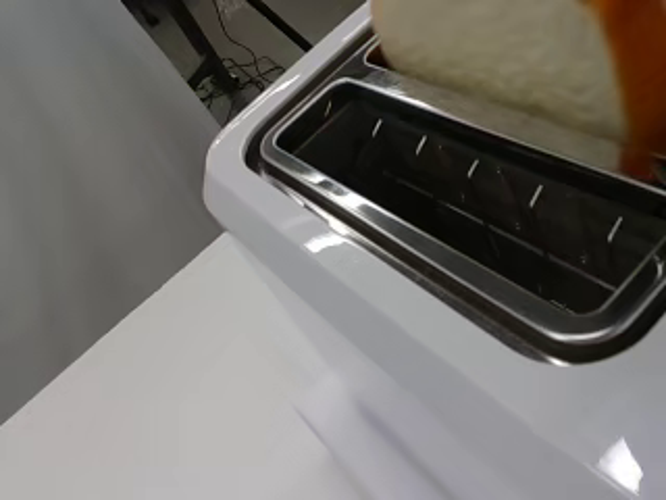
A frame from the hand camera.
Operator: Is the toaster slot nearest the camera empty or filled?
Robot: It is empty.
Operator: distance from camera to the surface at (242, 440)?
Robot: I'd estimate 430 mm.
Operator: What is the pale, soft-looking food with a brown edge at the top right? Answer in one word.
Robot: Bread
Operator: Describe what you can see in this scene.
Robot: A white toaster with metal-rimmed slots sits on a white surface, with a piece of bread in the far slot. To the left there is a grey cloth or panel, and some dark cables and a dark stand show in the background at the top.
Operator: Tell me the distance from the viewpoint to the bread seen at (510, 53).
Robot: Estimated at 195 mm.
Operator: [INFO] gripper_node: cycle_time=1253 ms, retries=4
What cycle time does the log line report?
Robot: 1253 ms
